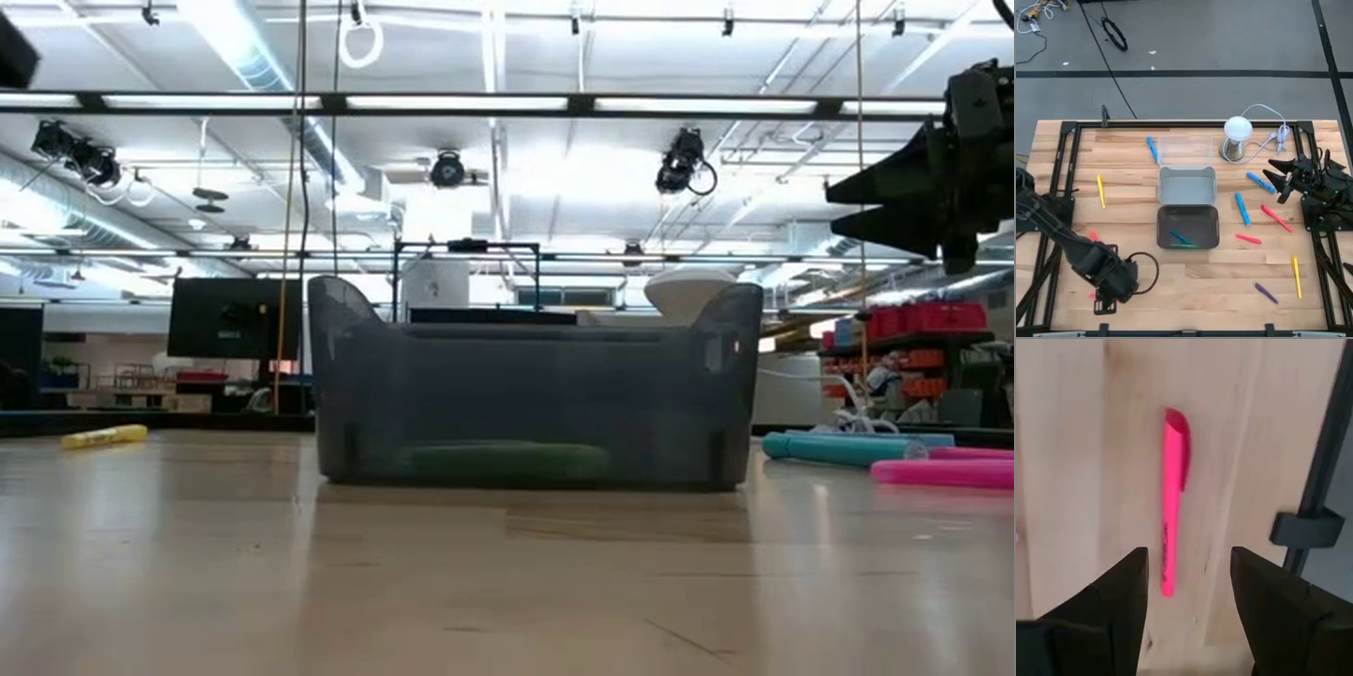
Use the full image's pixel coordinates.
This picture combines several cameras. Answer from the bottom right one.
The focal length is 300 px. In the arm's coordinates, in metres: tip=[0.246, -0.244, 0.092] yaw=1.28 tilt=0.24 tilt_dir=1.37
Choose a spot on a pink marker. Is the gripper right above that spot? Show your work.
Pink marker: pixel (1174, 498)
Where the gripper would land: (1144, 491)
Gap right in the picture ≈ 0.019 m
Gap up in the picture ≈ -0.005 m
Picture right, in the arm's axes = (cos(yaw), sin(yaw)) = (cos(1.28), sin(1.28)) = (0.287, 0.958)
Picture up, in the arm's axes = (-sin(yaw), cos(yaw)) = (-0.958, 0.287)
Move = gap right × picture right + gap up × picture up = 0.019 × (0.287, 0.958) + (-0.005) × (-0.958, 0.287) = (0.010, 0.017) m
New position = tip + move = (0.246, -0.244) + (0.010, 0.017) = (0.256, -0.227) m
Length of the move = √(0.010² + 0.017²) = 0.01972 m
Lined up (within 0.02 m)? 0.01972 < 0.02, so yes
